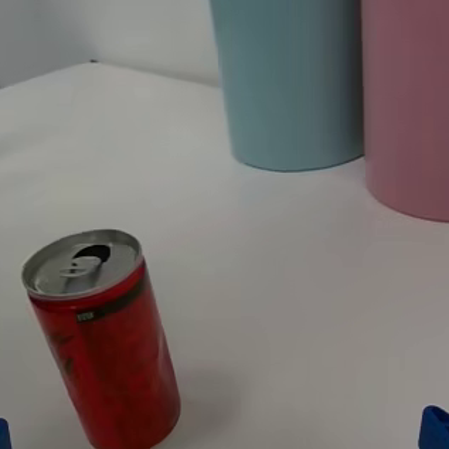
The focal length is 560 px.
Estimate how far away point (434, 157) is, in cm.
39.8
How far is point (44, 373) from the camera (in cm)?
34.0
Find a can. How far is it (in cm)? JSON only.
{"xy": [98, 310], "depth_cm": 22.3}
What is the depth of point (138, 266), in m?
0.233
